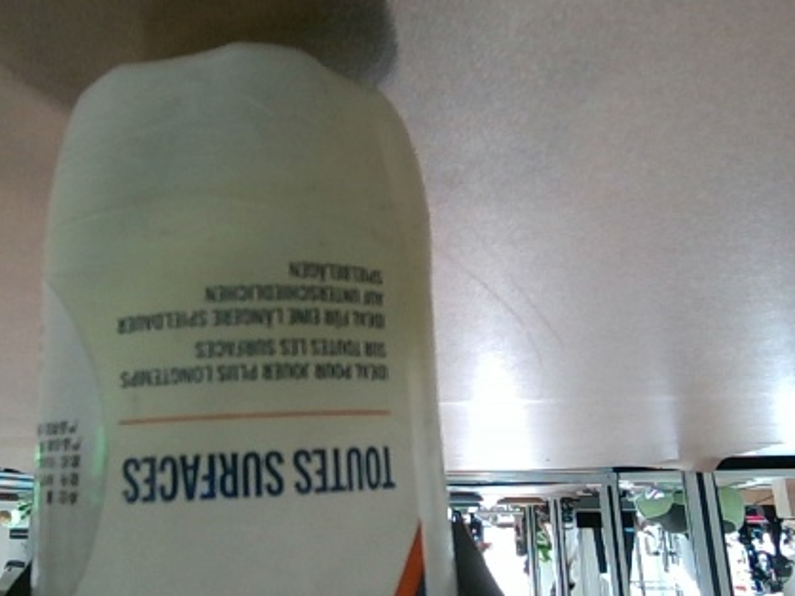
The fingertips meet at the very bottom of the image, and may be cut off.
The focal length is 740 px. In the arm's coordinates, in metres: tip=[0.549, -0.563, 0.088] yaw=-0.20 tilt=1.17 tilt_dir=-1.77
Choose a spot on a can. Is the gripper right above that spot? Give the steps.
Can: pixel (241, 475)
Spot straight below the gripper: (266, 179)
Offset right in the image ≈ 0.001 m
Offset up in the image ≈ 0.067 m (as if seen from straight overhead; perspective puts the point's pixel below the landing spot)
Image right, in the arm's axes = (cos(yaw), sin(yaw)) = (cos(-0.20), sin(-0.20)) = (0.980, -0.199)
Image up, in the arm's axes = (-sin(yaw), cos(yaw)) = (0.199, 0.980)
Move = offset right × image right + offset up × image up = 0.001 × (0.980, -0.199) + 0.067 × (0.199, 0.980) = (0.014, 0.065) m
Target = tip + move = (0.549, -0.563) + (0.014, 0.065) = (0.563, -0.498) m
Length of the move = √(0.014² + 0.065²) = 0.066 m
Lined up (within 0.02 m)? 0.066 ≥ 0.02, so no
